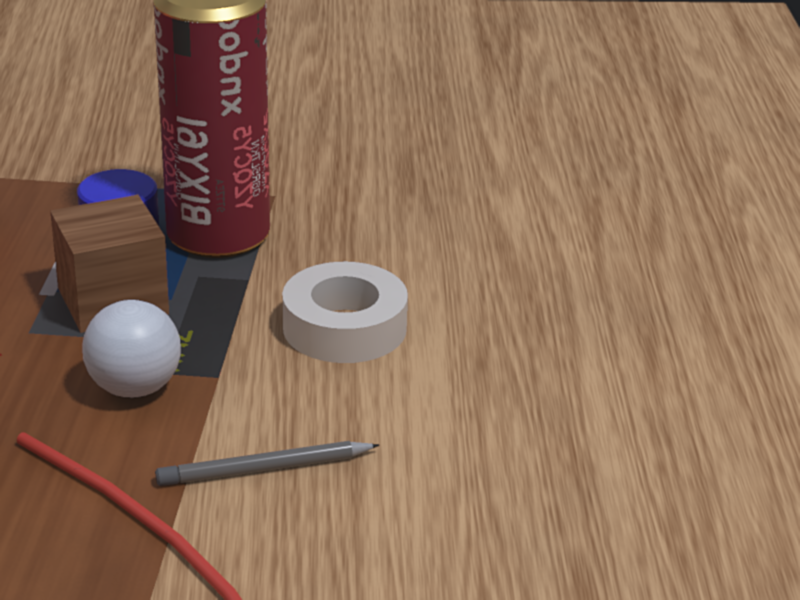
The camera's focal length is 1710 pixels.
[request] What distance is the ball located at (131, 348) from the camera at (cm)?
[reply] 73.1cm.
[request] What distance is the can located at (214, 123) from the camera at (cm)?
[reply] 81.5cm.
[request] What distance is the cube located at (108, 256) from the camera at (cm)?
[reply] 78.5cm.
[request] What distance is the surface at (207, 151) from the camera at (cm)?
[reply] 82.3cm.
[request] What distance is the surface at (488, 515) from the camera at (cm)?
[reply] 69.6cm.
